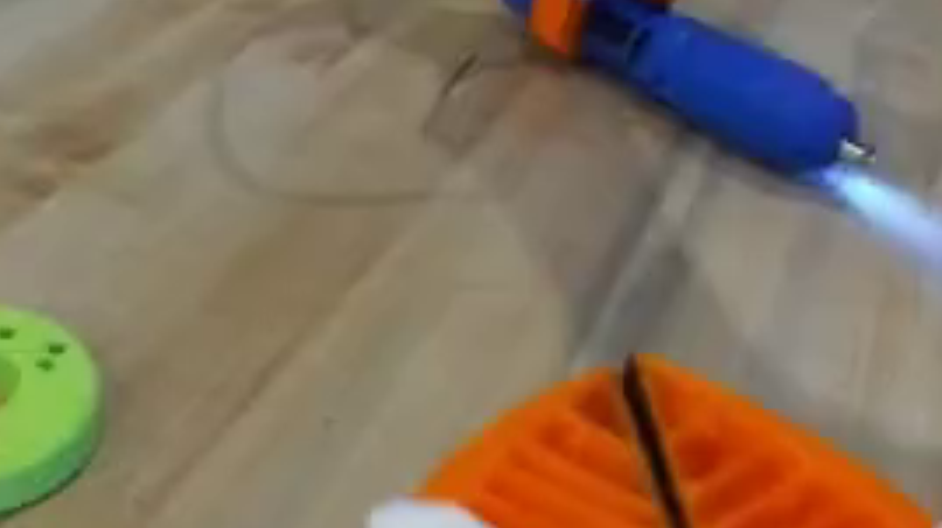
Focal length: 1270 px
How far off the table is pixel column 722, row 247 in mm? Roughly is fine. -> 0 mm
